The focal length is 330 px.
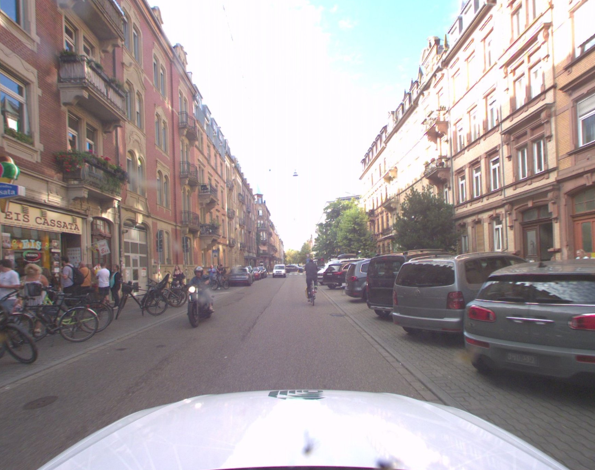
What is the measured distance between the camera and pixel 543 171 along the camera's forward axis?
1648 cm

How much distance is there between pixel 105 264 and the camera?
12087 millimetres

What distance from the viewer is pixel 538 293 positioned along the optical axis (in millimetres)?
4257

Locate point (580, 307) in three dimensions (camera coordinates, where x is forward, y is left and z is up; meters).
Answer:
(3.36, -2.83, -0.73)

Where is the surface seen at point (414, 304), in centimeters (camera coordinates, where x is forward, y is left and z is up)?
(635, -222, -132)

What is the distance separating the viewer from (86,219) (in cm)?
1276

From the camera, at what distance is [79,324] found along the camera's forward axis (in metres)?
6.67

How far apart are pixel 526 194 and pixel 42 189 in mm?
20434

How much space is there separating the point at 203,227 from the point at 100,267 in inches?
656

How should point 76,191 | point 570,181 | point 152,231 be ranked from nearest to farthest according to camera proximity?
1. point 76,191
2. point 570,181
3. point 152,231

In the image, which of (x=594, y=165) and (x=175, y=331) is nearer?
(x=175, y=331)

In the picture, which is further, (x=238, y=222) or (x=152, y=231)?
(x=238, y=222)

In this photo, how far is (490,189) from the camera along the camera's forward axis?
68.0 feet

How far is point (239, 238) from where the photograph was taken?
48.3 meters

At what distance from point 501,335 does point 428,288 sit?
2.28 m

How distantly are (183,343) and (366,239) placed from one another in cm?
3927

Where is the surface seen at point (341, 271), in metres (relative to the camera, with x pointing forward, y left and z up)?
(20.17, -2.62, -2.27)

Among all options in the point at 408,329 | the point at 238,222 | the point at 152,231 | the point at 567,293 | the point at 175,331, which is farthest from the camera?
the point at 238,222

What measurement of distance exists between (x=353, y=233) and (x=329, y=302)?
30723 millimetres

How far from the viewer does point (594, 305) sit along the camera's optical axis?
3369 millimetres

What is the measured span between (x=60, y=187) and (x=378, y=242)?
4100cm

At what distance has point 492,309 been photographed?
3.97 meters

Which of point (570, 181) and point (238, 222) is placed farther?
point (238, 222)
